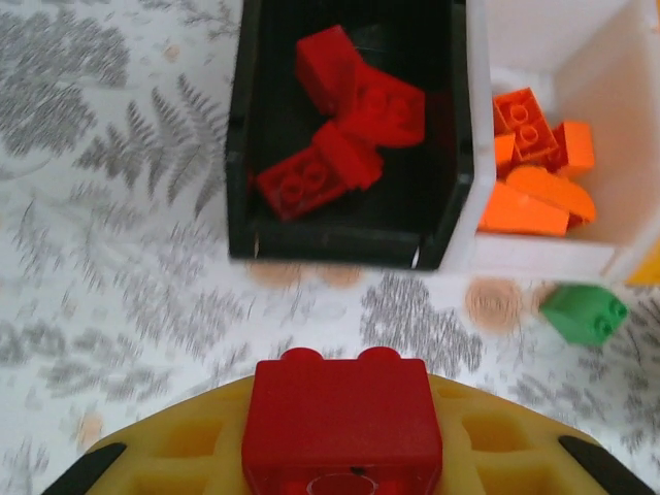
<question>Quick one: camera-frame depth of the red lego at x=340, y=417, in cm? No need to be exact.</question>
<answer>7 cm</answer>
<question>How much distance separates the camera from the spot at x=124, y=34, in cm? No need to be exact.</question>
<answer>27 cm</answer>
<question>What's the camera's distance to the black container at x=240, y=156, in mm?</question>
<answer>184 mm</answer>
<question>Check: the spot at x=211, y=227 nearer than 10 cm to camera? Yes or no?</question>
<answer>no</answer>
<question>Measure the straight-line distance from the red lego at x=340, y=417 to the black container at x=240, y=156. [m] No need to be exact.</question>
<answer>0.14 m</answer>
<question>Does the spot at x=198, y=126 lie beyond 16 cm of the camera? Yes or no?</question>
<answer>yes</answer>
